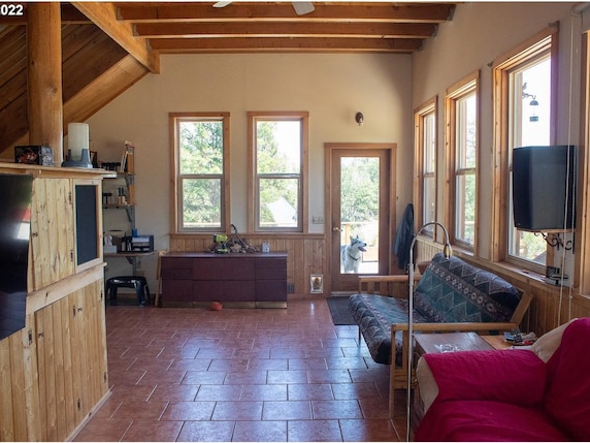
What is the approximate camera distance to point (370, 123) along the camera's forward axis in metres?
6.41

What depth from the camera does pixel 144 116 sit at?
6.39 metres

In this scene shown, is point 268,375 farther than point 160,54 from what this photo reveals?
No

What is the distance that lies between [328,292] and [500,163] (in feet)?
11.0

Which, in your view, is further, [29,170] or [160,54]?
[160,54]

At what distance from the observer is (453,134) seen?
4.98 meters

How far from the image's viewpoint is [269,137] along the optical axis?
6475 mm

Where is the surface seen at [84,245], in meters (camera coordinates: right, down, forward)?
(-1.36, 0.15, 3.07)

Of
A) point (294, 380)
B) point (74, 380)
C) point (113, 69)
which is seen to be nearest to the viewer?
point (74, 380)

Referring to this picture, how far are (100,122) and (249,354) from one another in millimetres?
3981

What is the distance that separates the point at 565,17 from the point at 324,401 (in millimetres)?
2928

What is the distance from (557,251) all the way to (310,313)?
3.25m

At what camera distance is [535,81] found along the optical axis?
3.39 metres

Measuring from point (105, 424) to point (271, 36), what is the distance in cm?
440

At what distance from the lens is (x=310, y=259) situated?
647cm

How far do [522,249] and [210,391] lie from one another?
2.61m

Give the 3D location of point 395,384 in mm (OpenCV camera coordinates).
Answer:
(668, 1081, 3108)

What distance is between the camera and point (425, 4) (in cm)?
491

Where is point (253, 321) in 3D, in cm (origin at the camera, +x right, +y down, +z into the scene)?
(-47, 113, 534)

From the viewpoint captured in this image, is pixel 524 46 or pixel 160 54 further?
pixel 160 54

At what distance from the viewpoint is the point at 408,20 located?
4.93 metres

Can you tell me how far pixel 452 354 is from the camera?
2411mm

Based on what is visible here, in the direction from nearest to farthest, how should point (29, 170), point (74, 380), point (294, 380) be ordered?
point (29, 170) → point (74, 380) → point (294, 380)
